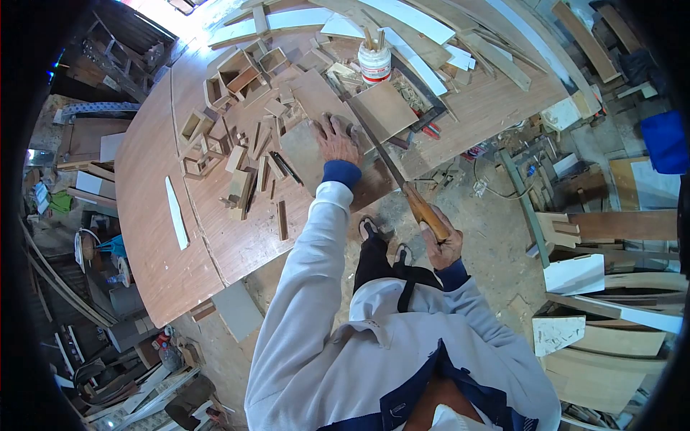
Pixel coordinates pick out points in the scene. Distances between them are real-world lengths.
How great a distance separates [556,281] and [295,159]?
1.94 metres

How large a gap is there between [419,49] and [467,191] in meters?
0.97

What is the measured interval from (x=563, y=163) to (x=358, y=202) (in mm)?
1541

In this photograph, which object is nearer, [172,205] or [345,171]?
[345,171]

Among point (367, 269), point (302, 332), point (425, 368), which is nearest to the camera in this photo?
point (425, 368)

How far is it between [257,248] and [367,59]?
0.57 meters

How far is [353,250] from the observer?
130.6 cm

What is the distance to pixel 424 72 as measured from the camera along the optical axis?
18.13 inches

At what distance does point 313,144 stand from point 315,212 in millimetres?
201

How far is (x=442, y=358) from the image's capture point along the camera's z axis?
0.697 feet

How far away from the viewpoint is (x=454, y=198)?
124.9 centimetres

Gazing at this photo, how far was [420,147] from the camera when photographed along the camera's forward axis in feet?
1.69

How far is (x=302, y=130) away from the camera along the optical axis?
514mm

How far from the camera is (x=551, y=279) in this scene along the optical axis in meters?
1.16

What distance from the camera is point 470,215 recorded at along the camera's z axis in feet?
4.10

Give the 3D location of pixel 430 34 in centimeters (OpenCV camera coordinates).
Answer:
(21.1, -54.5, 43.5)

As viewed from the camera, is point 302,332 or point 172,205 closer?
point 302,332

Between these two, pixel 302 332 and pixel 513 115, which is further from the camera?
pixel 513 115

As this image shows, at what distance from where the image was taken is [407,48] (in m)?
0.45

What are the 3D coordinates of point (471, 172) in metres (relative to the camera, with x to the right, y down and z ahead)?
(0.706, -0.315, 1.213)

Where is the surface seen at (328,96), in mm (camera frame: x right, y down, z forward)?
(-73, -322, 494)

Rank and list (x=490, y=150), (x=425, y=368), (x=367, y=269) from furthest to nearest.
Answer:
(x=490, y=150), (x=367, y=269), (x=425, y=368)

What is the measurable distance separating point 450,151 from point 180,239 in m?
0.93
